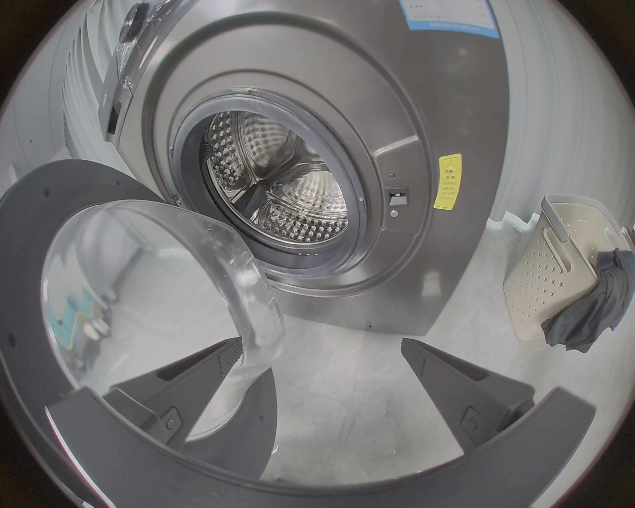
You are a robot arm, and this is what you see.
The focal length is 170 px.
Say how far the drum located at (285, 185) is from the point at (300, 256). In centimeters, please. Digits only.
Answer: 30
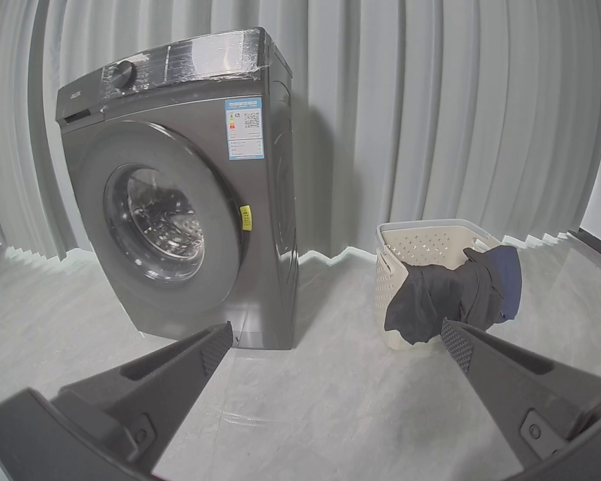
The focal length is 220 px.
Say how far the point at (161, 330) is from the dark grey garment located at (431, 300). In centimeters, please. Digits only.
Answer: 85
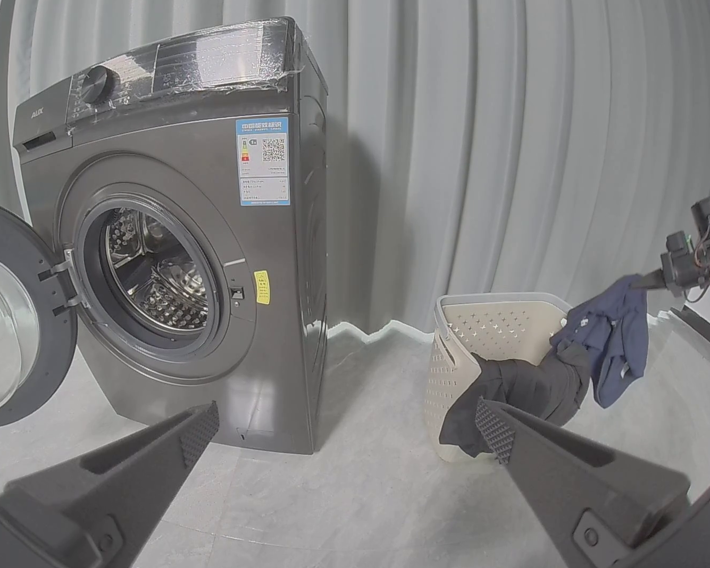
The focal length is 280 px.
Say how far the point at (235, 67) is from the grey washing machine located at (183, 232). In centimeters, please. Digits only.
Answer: 24
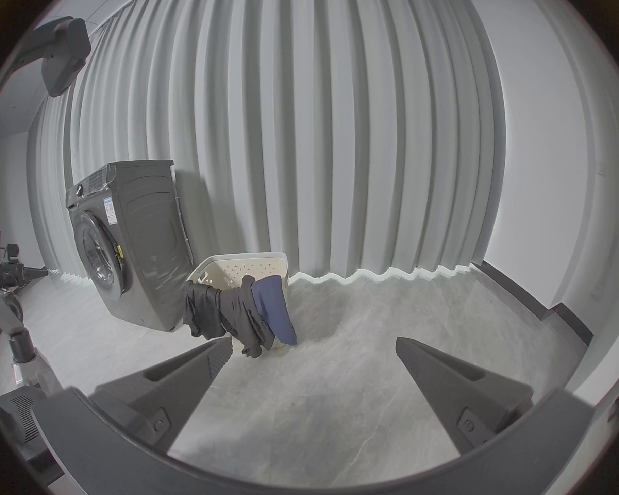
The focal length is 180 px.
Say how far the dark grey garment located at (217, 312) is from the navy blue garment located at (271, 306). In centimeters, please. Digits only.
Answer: 19
